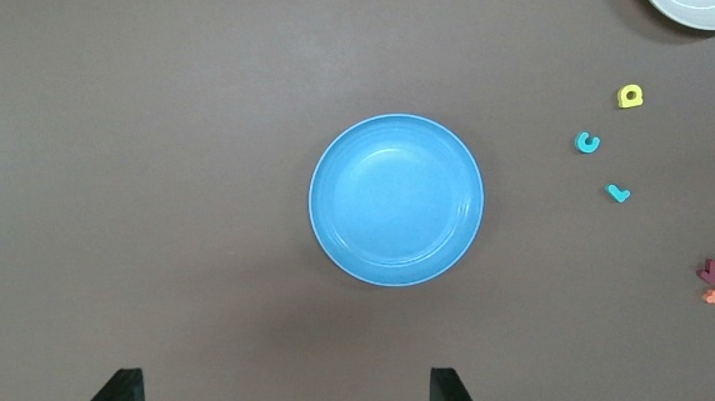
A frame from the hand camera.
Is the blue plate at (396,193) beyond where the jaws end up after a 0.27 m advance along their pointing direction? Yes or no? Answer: yes
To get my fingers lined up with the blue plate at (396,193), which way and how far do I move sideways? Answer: About 10.0 cm to the right.
